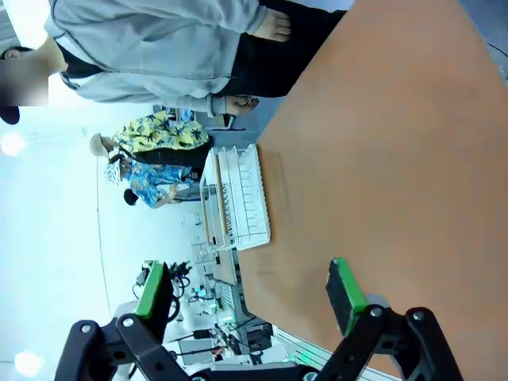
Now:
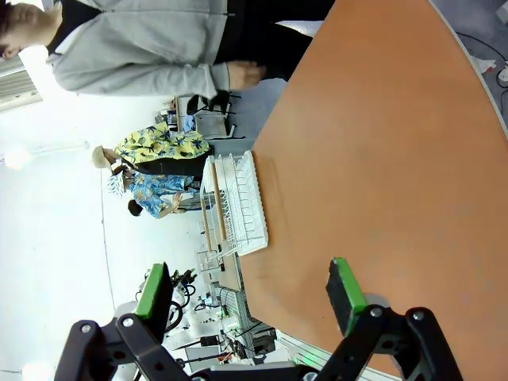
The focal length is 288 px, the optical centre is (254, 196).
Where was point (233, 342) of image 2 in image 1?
[227, 336]
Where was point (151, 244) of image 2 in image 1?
[145, 234]
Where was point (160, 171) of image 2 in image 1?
[158, 161]
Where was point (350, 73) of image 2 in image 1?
[368, 70]
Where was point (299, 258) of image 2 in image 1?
[303, 256]
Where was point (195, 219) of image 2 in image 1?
[190, 210]
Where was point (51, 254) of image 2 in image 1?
[45, 242]
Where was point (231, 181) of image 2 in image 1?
[234, 174]
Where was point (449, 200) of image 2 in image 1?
[469, 206]
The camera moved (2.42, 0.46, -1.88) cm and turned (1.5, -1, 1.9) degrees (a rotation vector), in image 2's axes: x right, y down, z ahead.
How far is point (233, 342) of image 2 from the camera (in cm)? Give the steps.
In image 1: (227, 336)
Lens distortion: too large to triangulate
Depth ≈ 210.9 cm
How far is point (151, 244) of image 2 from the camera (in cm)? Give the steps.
In image 1: (145, 234)
Lens distortion: too large to triangulate
Depth ≈ 377.4 cm
